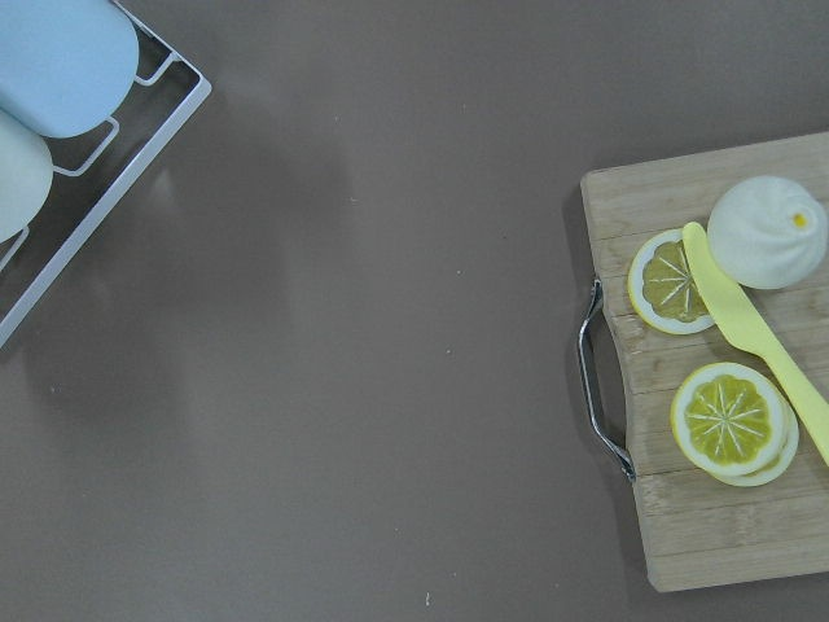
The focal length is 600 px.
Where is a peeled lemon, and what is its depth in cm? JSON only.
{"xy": [767, 226], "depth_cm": 29.8}
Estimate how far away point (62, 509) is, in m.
0.37
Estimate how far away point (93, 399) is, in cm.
37.3
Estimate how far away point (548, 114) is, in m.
0.36
